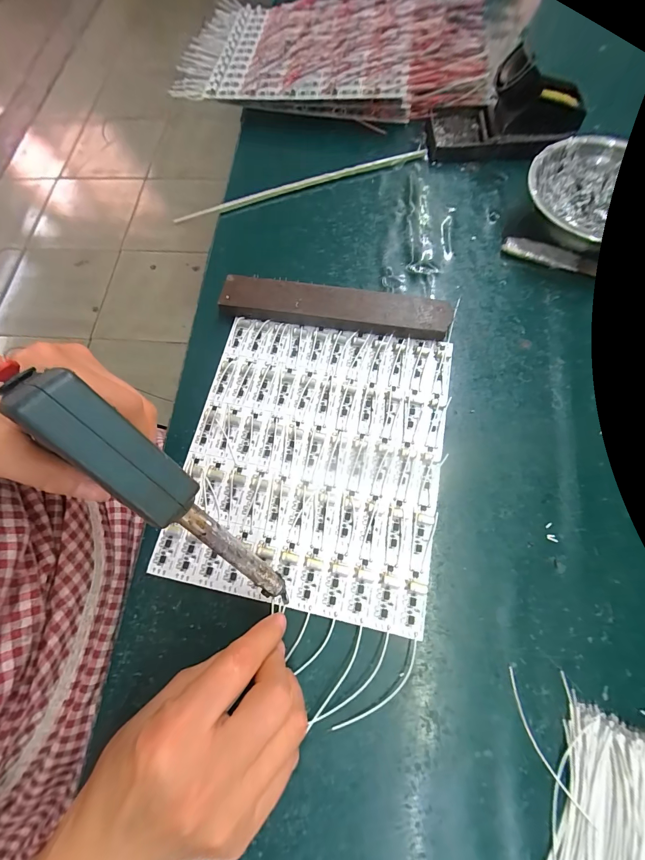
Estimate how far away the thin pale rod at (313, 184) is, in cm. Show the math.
Opposite edges: (173, 221), (427, 151)
True size: about 27.6 cm
Size in the image = sqrt((427 - 173)^2 + (221 - 151)^2) = 263 px
Focal length: about 330 px
Depth = focal length * true size / size in the image = 330 * 27.6 / 263 = 34.6 cm
